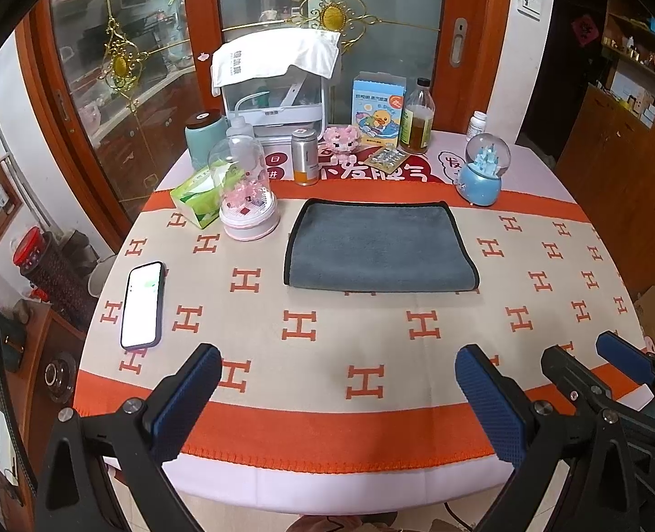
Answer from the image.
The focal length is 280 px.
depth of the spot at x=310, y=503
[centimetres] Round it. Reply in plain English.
Looking through the camera, the spot at x=310, y=503 is about 24 centimetres away.
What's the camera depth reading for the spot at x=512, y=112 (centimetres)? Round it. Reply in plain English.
The distance from the camera to the spot at x=512, y=112 is 67 centimetres.
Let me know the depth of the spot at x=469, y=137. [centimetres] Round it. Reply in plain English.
In this image, the depth of the spot at x=469, y=137 is roughly 71 centimetres.
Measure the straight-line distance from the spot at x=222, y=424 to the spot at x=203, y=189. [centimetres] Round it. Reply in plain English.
The actual distance between the spot at x=222, y=424 and the spot at x=203, y=189 is close to 39 centimetres.
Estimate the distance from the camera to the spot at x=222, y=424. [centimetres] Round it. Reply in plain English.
The camera is separated from the spot at x=222, y=424 by 29 centimetres.
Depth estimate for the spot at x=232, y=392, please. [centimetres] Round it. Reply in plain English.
Measured from the camera, the spot at x=232, y=392 is 32 centimetres away.
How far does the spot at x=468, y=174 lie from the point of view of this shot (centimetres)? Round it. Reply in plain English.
Looking through the camera, the spot at x=468, y=174 is about 50 centimetres away.
